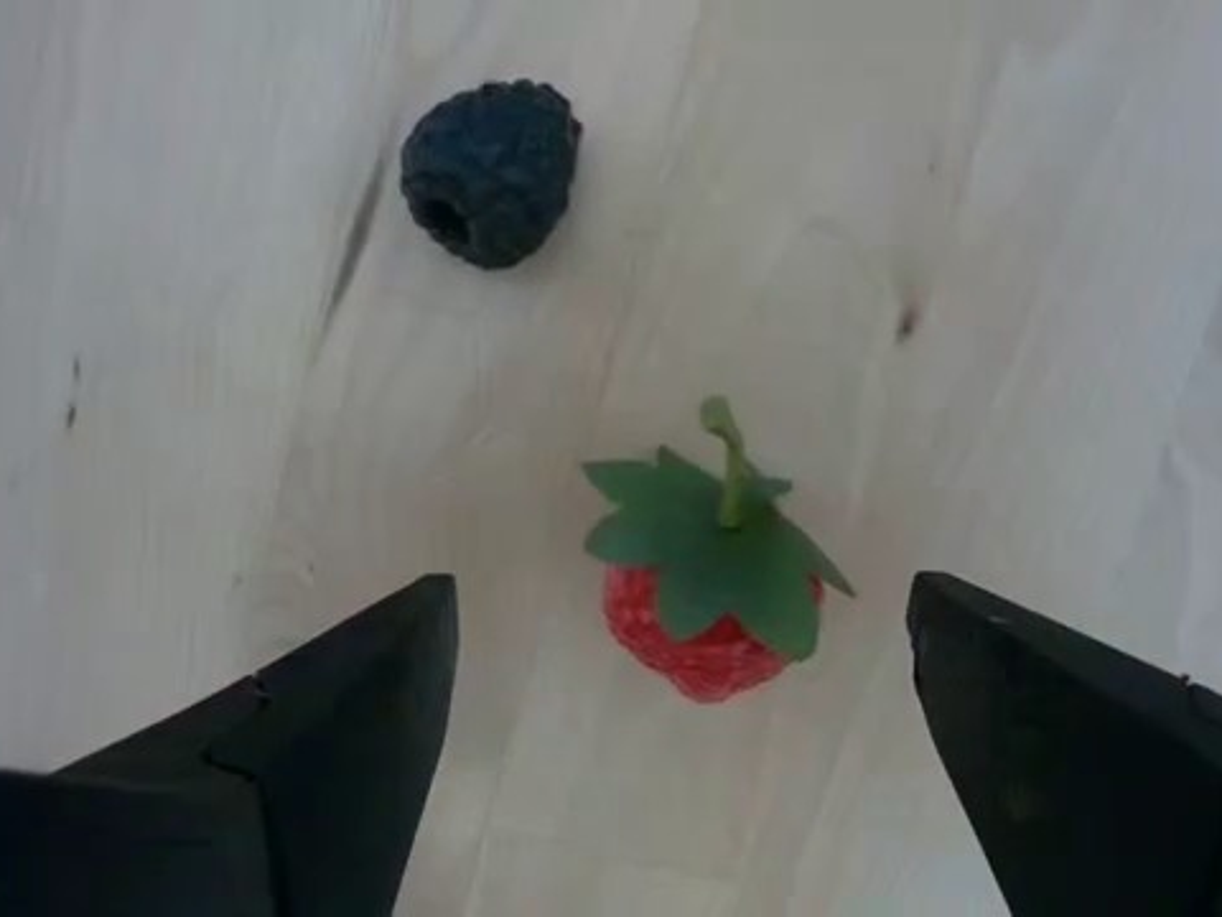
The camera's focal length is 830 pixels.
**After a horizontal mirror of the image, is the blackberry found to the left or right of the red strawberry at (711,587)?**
right

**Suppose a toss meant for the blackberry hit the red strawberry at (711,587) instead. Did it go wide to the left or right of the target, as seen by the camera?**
right

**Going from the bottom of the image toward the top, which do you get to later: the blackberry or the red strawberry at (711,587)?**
the blackberry

